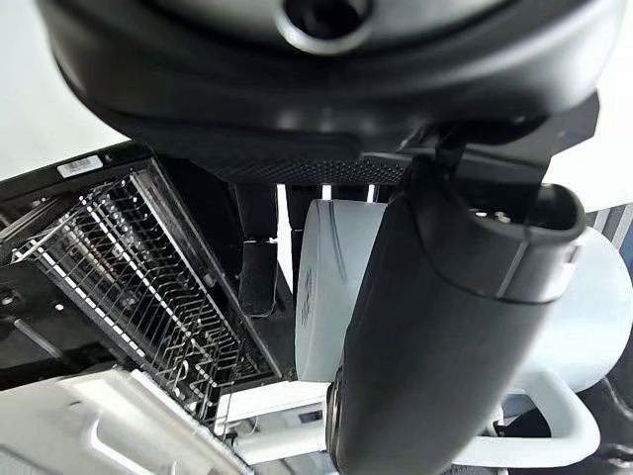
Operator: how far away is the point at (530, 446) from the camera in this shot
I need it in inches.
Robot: about 4.3 inches
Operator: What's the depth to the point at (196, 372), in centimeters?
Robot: about 69.4 centimeters
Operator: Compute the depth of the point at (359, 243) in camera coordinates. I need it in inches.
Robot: about 4.5 inches
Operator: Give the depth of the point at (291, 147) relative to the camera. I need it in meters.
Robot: about 0.056 meters
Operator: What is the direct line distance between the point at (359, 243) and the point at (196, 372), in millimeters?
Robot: about 724 millimeters
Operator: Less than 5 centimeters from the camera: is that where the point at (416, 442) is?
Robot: no
